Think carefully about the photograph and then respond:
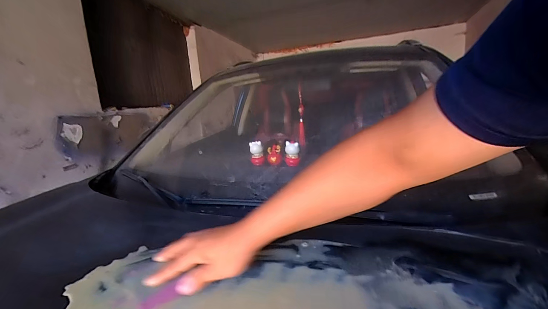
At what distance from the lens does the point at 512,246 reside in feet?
1.278

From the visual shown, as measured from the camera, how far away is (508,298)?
0.298m

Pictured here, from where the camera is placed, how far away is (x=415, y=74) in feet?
4.307

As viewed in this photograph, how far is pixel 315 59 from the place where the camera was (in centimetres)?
128.2

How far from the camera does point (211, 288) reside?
338 millimetres

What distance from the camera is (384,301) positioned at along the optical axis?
0.304m

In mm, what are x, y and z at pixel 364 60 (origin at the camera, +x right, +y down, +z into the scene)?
(452, -467, 1228)

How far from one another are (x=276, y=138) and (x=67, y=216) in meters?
1.886

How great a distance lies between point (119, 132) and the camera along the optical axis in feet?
7.886

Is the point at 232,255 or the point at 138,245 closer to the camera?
the point at 232,255

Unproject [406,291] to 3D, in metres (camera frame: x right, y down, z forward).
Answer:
(0.171, 0.176, 0.318)

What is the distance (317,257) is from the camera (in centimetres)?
39.3

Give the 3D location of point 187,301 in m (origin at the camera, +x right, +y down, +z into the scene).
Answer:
(-0.113, 0.192, 0.322)

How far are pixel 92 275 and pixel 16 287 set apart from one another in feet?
0.352

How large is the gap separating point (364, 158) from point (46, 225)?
68.1cm

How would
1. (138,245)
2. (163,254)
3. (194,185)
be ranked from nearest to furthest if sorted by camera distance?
1. (163,254)
2. (138,245)
3. (194,185)

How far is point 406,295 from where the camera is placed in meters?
0.311

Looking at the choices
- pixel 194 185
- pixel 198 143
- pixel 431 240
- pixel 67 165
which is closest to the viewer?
pixel 431 240

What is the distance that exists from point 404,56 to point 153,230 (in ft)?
4.296

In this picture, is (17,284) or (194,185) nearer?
(17,284)

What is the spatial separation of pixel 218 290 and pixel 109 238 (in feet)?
1.012

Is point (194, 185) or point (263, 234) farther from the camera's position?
point (194, 185)

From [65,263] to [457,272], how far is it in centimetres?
62.0
